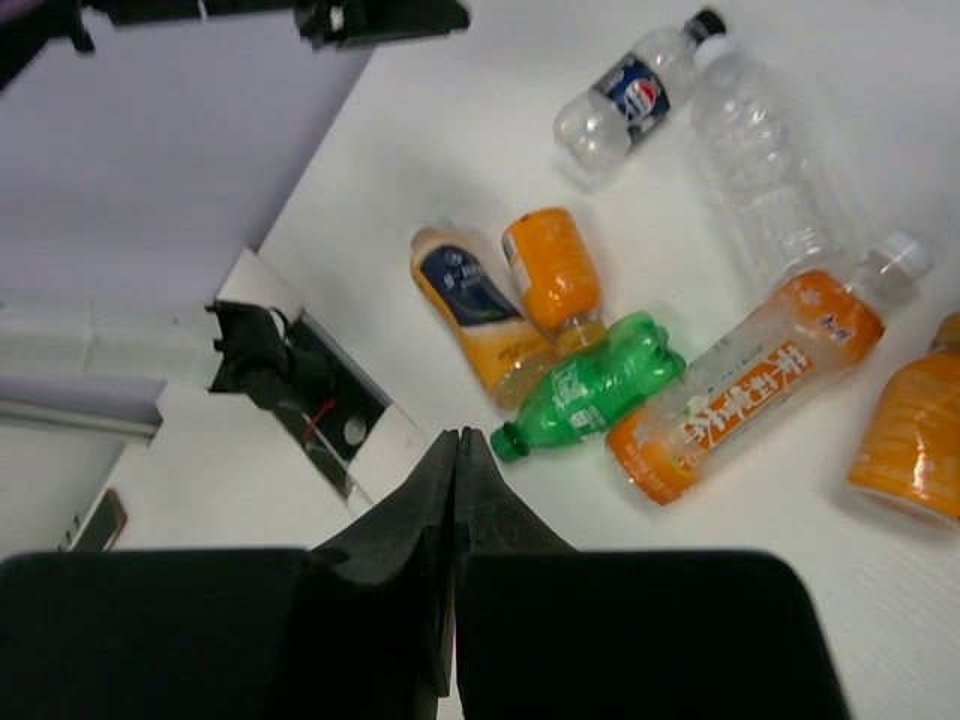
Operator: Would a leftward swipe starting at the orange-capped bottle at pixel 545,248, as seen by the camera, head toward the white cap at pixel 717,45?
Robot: no
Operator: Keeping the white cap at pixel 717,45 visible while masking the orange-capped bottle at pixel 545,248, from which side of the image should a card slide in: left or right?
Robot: left
